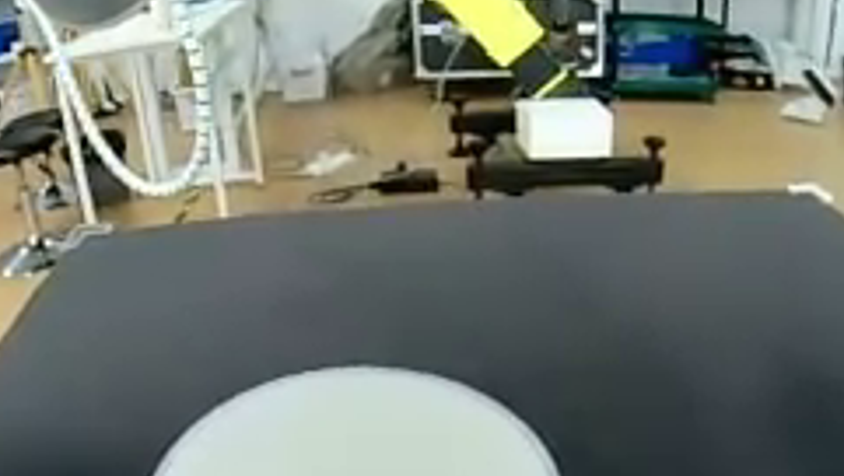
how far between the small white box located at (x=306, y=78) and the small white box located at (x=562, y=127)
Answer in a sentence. The small white box located at (x=306, y=78) and the small white box located at (x=562, y=127) sit about 189.4 centimetres from each other.
